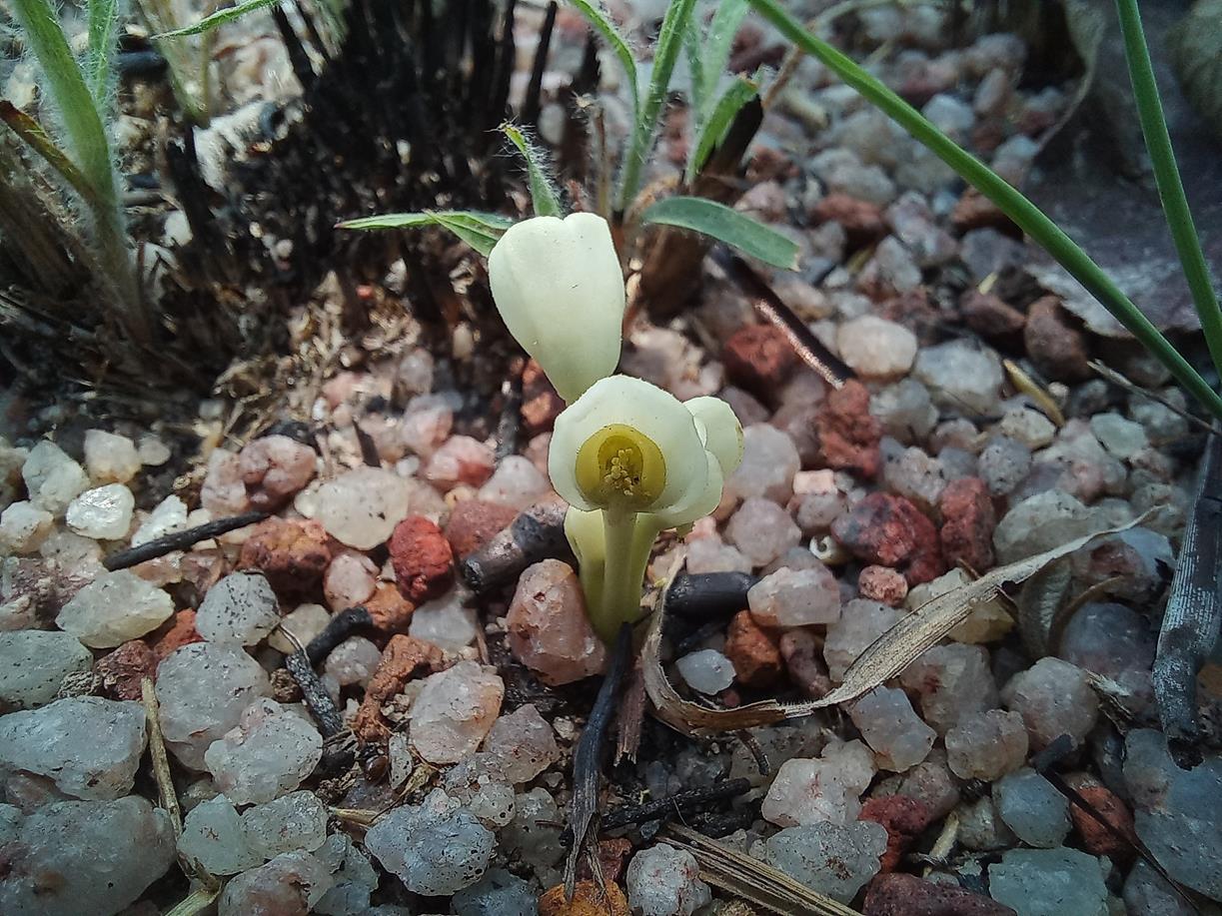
What's the white petal @ (x=561, y=296)'s width? Report lengths in cm. Round it. Reply in plain English.
Answer:
Just about 1cm.
Could you tell me whether the pink gravel stone @ (x=554, y=625) would fit into a gap 2cm wide? Answer yes or no.
Answer:
yes
